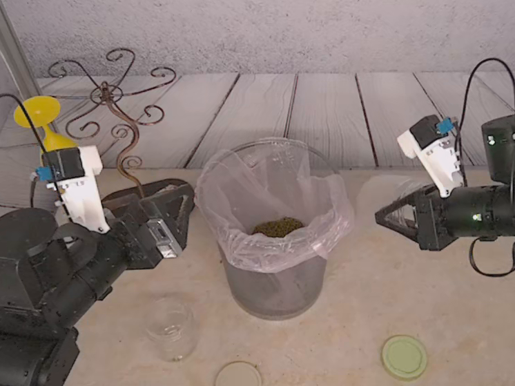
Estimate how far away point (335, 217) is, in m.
0.796
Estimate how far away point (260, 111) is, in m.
1.155
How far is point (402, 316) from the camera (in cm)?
98.6
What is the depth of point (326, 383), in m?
0.903
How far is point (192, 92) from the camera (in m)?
1.120
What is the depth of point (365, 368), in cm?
92.2
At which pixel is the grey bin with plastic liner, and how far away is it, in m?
(244, 184), 0.932 m
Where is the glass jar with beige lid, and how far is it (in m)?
(173, 335), 0.867 m
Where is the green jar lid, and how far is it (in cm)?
(402, 355), 92.6 cm
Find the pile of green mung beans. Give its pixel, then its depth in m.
(285, 225), 1.028 m
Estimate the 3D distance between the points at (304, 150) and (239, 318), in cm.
34.3
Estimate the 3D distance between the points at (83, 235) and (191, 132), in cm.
65.2
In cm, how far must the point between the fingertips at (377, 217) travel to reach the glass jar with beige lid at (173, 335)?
41.5
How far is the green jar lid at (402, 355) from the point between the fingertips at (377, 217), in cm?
37.0
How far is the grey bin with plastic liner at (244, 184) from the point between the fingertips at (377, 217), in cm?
33.0
